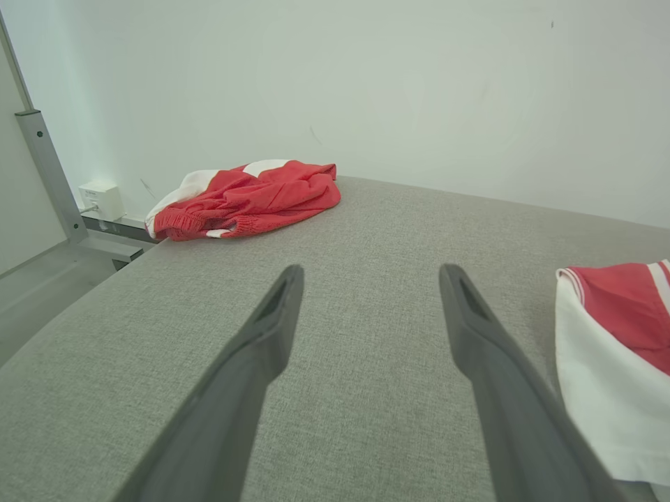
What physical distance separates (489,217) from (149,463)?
416mm

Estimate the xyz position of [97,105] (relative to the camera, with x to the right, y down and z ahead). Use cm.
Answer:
(-54.9, -33.8, 82.2)

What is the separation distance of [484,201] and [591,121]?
11.10 inches

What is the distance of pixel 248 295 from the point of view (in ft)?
0.924

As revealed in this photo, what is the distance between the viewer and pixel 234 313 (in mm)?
265

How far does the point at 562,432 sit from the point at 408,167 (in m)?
0.649

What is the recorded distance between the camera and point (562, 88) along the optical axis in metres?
0.524

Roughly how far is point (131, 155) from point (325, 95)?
20.28 inches

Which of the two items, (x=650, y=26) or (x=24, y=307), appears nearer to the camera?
(x=650, y=26)

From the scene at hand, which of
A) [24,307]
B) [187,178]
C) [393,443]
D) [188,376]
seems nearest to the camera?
[393,443]

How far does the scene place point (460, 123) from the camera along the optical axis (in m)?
0.596

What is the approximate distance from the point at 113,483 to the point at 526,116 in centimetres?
69.2

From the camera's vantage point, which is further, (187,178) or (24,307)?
(24,307)

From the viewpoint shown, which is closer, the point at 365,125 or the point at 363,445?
the point at 363,445

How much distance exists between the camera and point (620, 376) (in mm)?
175

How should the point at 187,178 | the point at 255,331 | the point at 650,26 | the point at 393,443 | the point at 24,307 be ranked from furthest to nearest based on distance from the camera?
the point at 24,307
the point at 650,26
the point at 187,178
the point at 393,443
the point at 255,331

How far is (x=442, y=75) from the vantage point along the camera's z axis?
575mm

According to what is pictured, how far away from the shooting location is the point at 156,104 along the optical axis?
0.772 metres

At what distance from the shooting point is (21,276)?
75.3cm

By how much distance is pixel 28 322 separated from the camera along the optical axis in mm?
720

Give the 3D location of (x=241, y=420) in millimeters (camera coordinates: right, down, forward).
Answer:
(-19, 35, 70)

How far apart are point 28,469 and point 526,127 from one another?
72.2 centimetres

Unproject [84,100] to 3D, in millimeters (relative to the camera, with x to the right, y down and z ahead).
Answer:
(-584, -352, 828)
